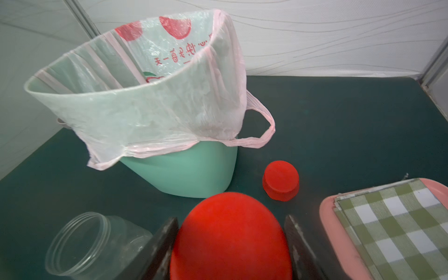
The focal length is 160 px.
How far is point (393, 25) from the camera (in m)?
0.42
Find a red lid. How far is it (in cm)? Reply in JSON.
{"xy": [280, 178], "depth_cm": 30.6}
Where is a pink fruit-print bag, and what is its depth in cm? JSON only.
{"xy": [147, 90], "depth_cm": 13.1}
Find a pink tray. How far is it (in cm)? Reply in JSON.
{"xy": [350, 260], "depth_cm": 23.5}
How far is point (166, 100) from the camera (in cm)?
14.0
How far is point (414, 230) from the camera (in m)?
0.24
